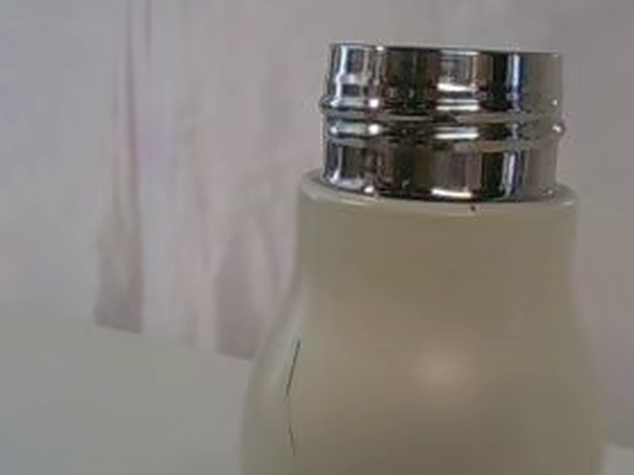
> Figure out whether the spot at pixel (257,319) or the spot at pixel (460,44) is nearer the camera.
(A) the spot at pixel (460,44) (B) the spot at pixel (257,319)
A
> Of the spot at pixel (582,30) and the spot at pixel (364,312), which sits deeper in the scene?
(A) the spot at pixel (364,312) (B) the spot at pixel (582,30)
B
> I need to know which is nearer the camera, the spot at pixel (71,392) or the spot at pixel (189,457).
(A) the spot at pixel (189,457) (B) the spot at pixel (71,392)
A
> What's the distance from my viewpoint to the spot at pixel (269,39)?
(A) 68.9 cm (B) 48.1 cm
A
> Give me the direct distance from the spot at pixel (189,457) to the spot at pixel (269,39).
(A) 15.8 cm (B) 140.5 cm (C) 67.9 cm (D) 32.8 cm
D
